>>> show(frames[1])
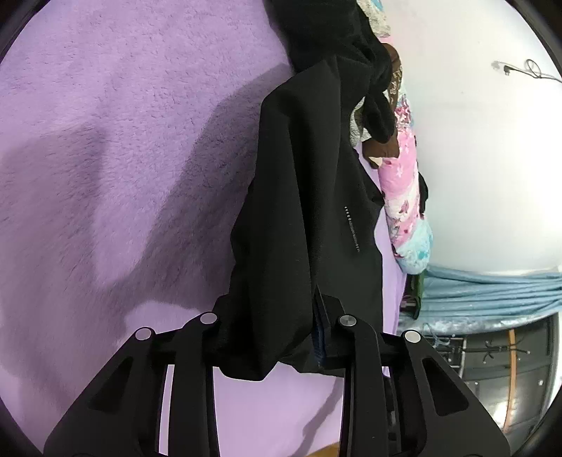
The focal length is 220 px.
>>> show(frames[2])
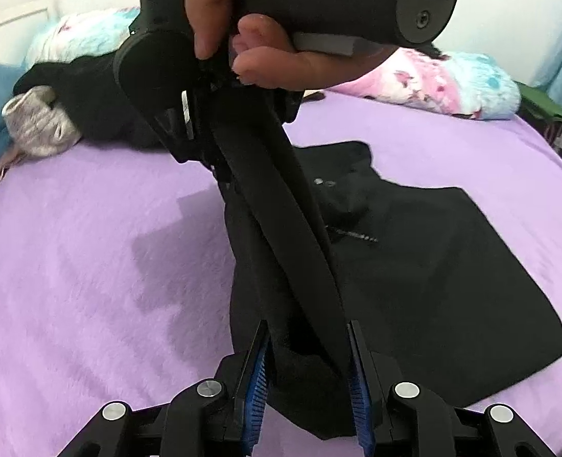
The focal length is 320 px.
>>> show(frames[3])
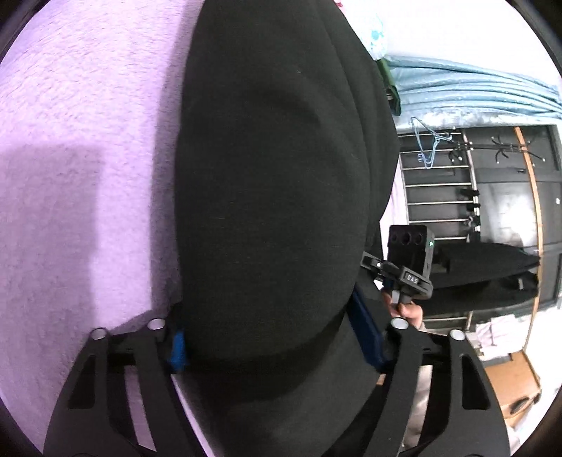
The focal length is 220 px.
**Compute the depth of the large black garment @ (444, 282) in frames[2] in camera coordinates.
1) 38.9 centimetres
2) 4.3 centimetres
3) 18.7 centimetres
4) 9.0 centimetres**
1)

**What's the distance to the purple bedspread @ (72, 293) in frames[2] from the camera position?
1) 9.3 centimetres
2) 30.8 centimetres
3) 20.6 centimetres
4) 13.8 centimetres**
2)

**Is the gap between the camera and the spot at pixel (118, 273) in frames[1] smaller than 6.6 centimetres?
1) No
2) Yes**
1)

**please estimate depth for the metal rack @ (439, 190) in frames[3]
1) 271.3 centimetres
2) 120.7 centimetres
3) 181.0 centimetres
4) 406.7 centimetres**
2)

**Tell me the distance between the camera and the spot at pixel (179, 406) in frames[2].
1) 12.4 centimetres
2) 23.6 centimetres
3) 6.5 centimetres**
3)

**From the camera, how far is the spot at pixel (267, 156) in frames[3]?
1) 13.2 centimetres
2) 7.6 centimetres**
2)

